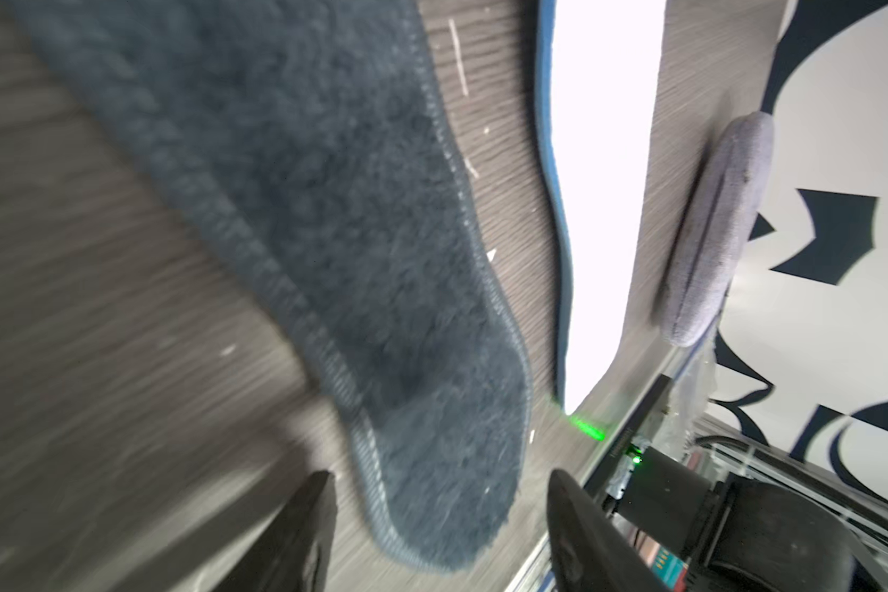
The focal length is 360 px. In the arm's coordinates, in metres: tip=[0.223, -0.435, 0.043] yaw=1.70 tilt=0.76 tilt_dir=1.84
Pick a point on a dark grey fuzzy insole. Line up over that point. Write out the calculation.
Dark grey fuzzy insole: at (265, 94)
Going straight down, the gripper lands at: (397, 459)
Offset right in the image ≈ -0.024 m
Offset up in the image ≈ 0.088 m
Image right, in the arm's axes = (cos(yaw), sin(yaw)) = (cos(1.70), sin(1.70)) = (-0.129, 0.992)
Image up, in the arm's axes = (-sin(yaw), cos(yaw)) = (-0.992, -0.129)
Move = offset right × image right + offset up × image up = -0.024 × (-0.129, 0.992) + 0.088 × (-0.992, -0.129) = (-0.084, -0.035) m
Goal = tip + move = (0.223, -0.435) + (-0.084, -0.035) = (0.139, -0.470) m
Length of the move = √((-0.084)² + (-0.035)²) = 0.091 m
Lined up before moving (within 0.02 m)? 0.091 ≥ 0.02, so no
